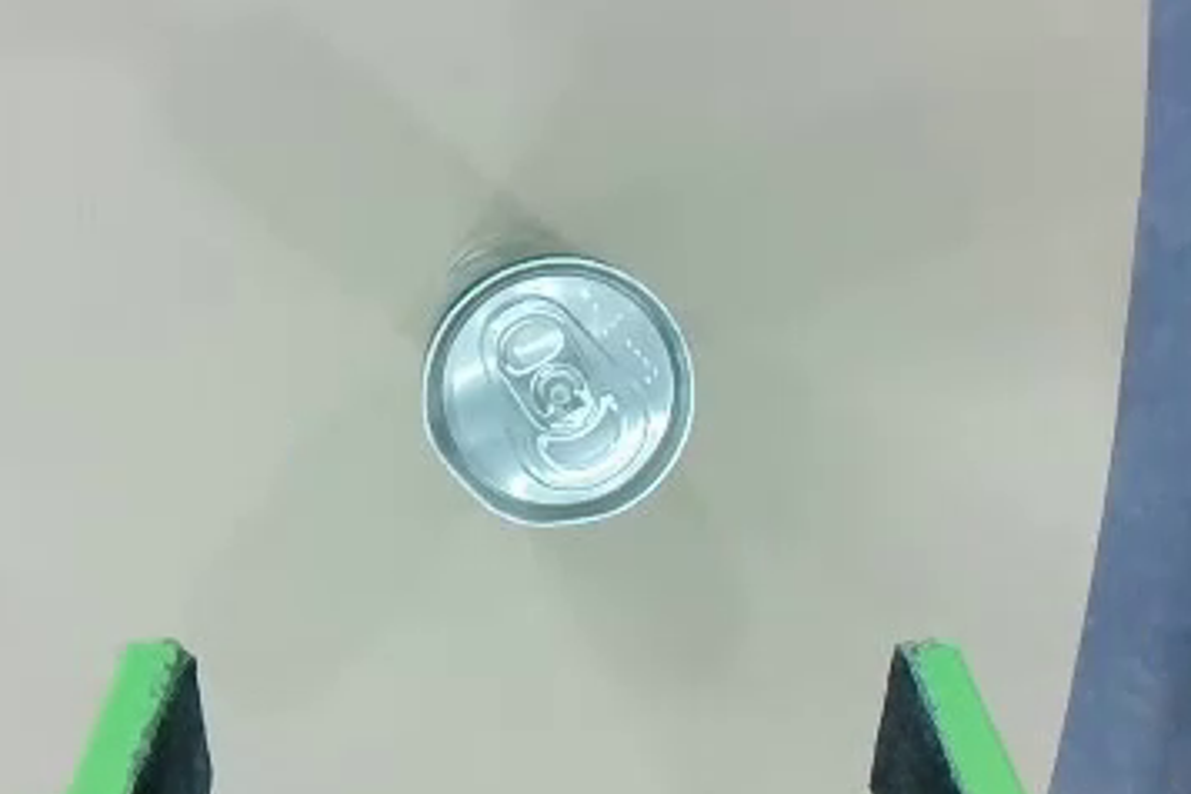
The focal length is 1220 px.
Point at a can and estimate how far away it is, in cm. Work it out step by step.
Position in the image: (558, 381)
Edge pixels: (425, 390), (692, 390)
Size in the image = 692 - 425 = 267 px
True size: about 5.2 cm
Distance from the camera = focal length * true size / size in the image = 1220 * 5.2 / 267 = 23.8 cm
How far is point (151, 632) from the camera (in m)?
0.380
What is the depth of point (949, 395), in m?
0.379
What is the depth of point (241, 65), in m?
0.345
